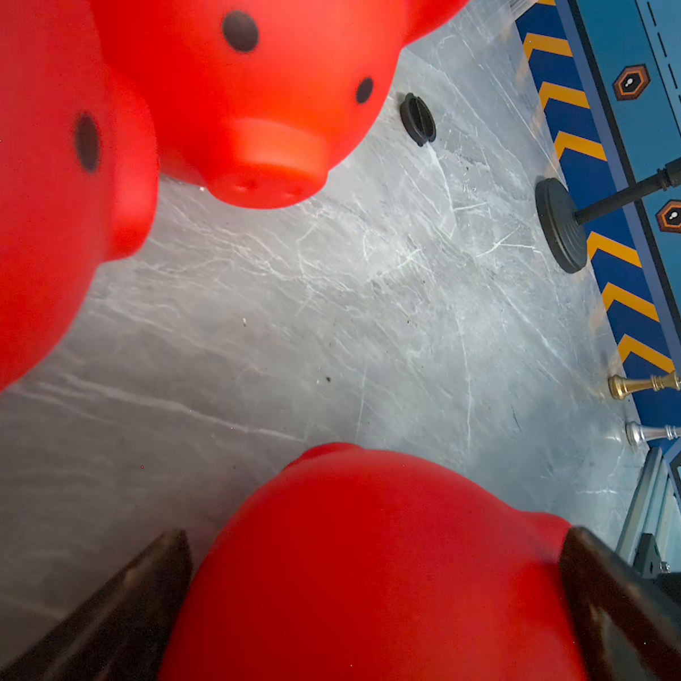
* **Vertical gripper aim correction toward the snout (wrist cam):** up
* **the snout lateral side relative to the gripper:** left
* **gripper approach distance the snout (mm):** 48
